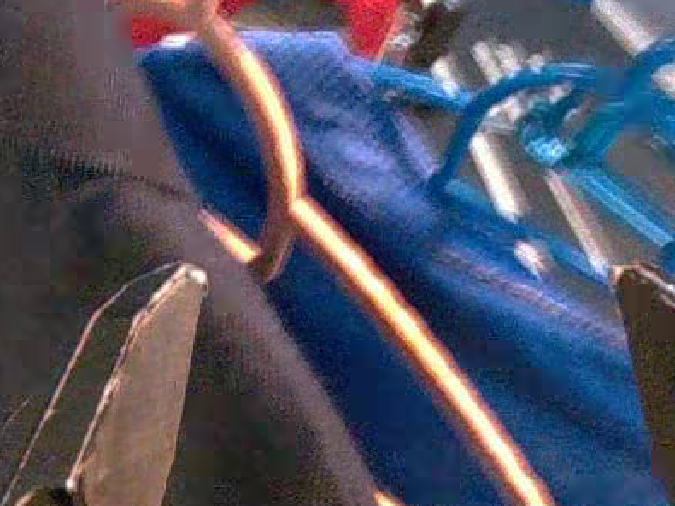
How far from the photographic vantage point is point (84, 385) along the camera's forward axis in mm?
78

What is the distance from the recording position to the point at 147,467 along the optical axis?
0.294 ft

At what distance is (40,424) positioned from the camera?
74mm

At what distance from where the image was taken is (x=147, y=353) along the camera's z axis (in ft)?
0.293

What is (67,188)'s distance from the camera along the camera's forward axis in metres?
0.131

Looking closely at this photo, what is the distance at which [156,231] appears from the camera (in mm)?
124

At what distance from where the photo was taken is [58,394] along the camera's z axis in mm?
77
